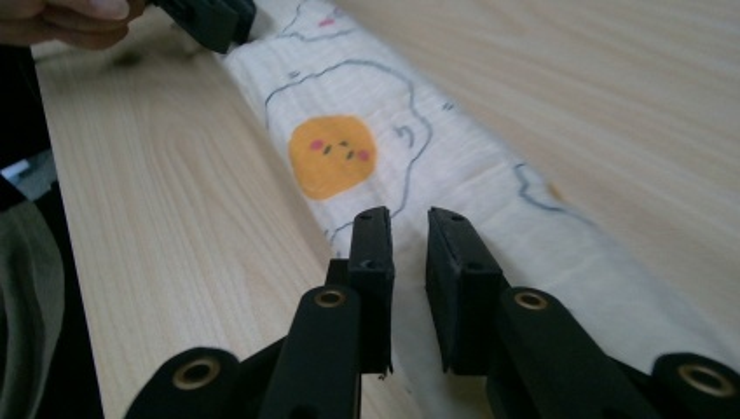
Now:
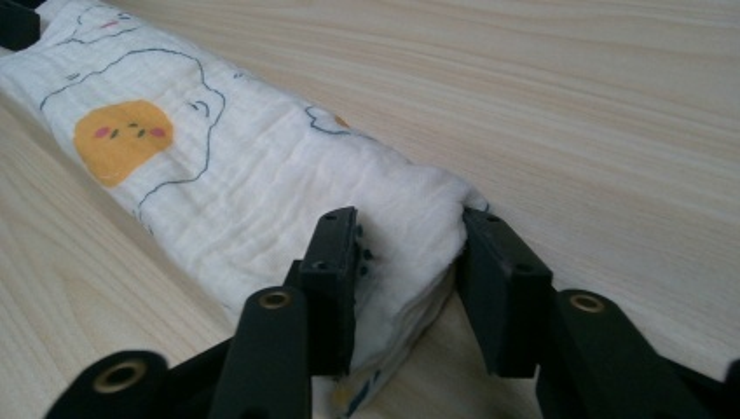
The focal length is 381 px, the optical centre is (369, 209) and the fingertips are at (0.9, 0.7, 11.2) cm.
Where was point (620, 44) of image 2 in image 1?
out of view
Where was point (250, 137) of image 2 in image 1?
[451, 183]
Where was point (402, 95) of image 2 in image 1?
[630, 171]
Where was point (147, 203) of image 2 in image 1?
[345, 227]
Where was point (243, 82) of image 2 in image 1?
[452, 117]
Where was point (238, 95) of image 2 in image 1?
[445, 130]
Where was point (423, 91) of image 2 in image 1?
[658, 173]
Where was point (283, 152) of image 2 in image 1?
[483, 213]
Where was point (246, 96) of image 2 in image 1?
[454, 134]
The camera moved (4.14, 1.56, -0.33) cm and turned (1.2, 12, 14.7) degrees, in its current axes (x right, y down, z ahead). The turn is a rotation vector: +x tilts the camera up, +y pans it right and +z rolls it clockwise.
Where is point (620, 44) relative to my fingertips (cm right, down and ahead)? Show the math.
Match in image 1: out of view, so can't triangulate
Depth by eye ≈ 14.2 cm
Right of the camera ≈ 9.5 cm
Down from the camera ≈ -6.2 cm
Offset = (right, down, depth) - fingertips = (9.5, -6.2, 14.2) - (0.9, 0.7, 11.2) = (8.6, -6.9, 3.0) cm
Between the fingers? no
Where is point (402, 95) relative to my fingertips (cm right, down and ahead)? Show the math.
Match in image 1: (630, 171)
Lens distortion: small
Corrected for the turn = (630, 171) rotated by (-1.2, -12, -14.7) degrees = (512, 134)
Shift in x = 512 - 402 = 110 px
Pixels from centre = 512 - 369 = 143 px
Depth = (focal length · move right - pixels from centre · move ahead) / shift = (381 · 4.14 - 143 · (-0.33)) / 110 = (1577.34 - (-47.19)) / 110 = 1624.53 / 110 = 14.8 cm
Right of the camera = (x - centre x) · depth / focal length = (402 - 369) · 14.8 / 381 = 1.3 cm
Down from the camera = (y - centre y) · depth / focal length = (95 - 209) · 14.8 / 381 = -4.4 cm
Offset = (right, down, depth) - fingertips = (1.3, -4.4, 14.8) - (0.9, 0.7, 11.2) = (0.4, -5.1, 3.6) cm
Between the fingers? no
